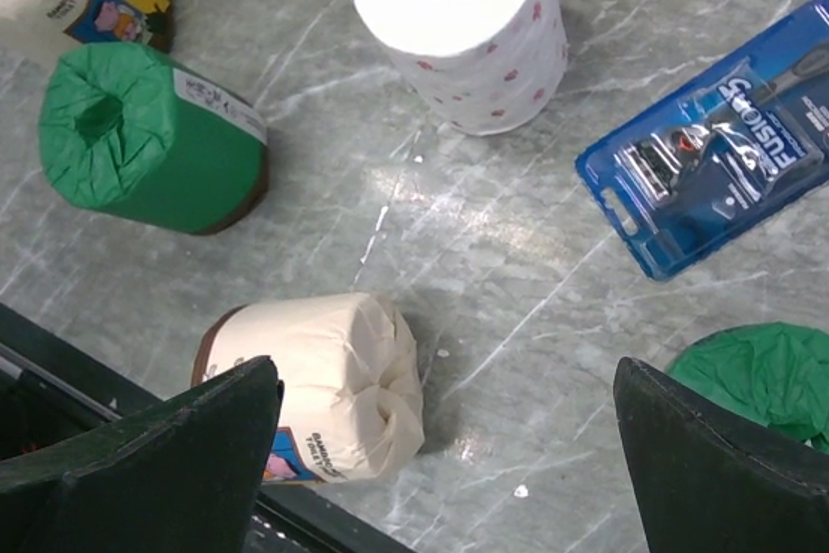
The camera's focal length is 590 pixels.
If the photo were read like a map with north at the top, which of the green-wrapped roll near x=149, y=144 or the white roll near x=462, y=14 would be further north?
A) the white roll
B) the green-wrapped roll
A
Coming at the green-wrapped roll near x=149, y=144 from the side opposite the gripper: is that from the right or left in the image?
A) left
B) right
A
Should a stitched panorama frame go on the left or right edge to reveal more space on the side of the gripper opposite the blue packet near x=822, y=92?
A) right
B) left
B
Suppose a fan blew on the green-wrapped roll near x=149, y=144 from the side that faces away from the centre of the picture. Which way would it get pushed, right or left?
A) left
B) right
B
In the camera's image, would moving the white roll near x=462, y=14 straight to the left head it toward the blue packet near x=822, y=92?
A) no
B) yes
A
